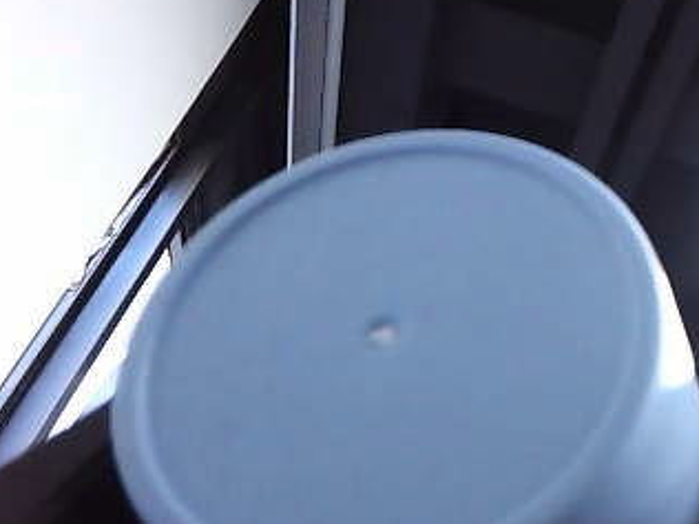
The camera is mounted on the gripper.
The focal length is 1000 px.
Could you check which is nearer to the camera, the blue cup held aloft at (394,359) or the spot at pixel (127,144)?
blue cup held aloft at (394,359)

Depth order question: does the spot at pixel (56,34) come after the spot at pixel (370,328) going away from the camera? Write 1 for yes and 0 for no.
1

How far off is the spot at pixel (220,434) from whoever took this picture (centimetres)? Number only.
9.9

